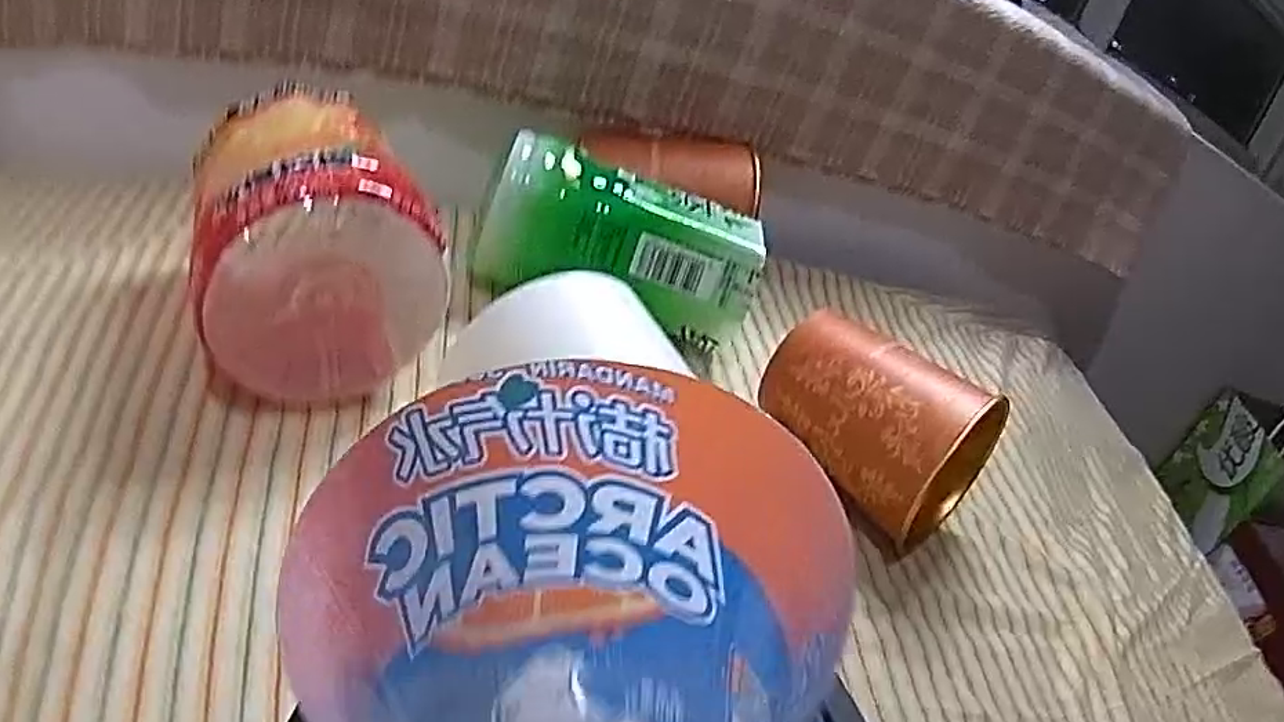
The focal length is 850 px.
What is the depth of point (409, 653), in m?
0.08
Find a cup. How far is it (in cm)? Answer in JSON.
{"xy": [895, 427], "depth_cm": 29.1}
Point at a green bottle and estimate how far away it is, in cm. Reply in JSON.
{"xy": [695, 258], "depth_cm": 34.0}
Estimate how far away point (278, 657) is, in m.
0.21
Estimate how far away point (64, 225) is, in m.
0.32
